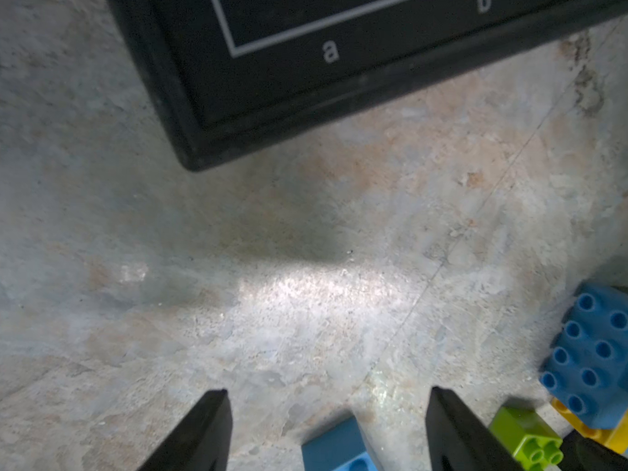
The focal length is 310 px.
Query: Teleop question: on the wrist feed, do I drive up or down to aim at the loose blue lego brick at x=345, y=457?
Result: I'd say down.
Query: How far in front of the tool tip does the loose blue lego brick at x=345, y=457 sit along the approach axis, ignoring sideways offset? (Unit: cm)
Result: The loose blue lego brick at x=345, y=457: 2.1 cm.
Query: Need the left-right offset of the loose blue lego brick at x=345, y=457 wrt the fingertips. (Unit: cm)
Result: Maybe 0.8 cm to the right.
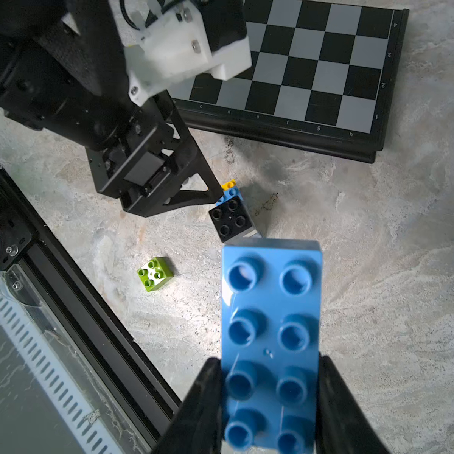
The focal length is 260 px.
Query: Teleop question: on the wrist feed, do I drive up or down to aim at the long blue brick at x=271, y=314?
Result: I'd say up.
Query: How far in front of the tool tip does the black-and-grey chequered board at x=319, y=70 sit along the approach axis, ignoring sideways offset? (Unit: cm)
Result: The black-and-grey chequered board: 30.4 cm.
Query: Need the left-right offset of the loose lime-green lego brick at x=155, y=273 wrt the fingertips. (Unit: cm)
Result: Maybe 14.6 cm to the left.
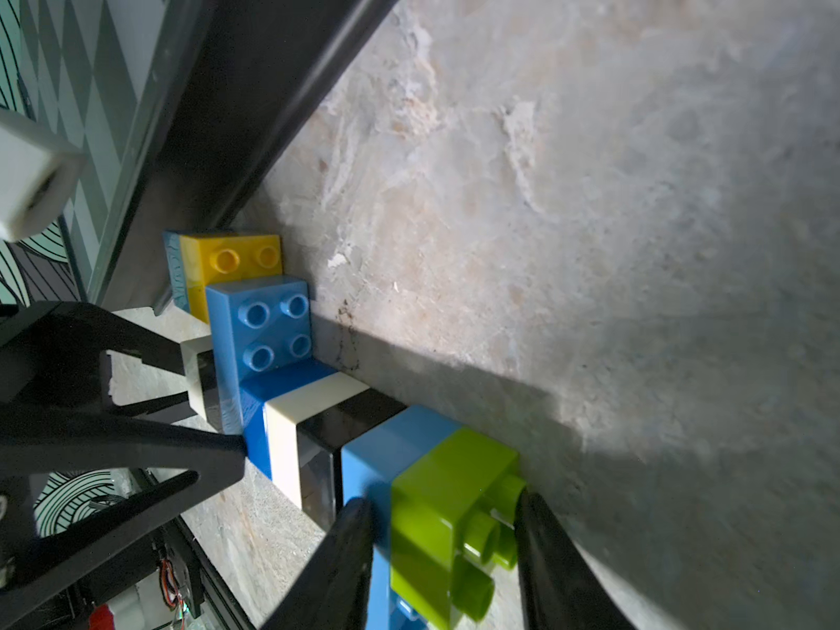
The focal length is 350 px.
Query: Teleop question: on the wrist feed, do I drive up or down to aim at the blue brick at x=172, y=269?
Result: I'd say up.
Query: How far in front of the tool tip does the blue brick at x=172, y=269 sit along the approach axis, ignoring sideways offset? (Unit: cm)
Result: The blue brick at x=172, y=269: 8.7 cm.
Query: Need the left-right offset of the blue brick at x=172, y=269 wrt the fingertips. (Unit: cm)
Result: Maybe 12.1 cm to the left.
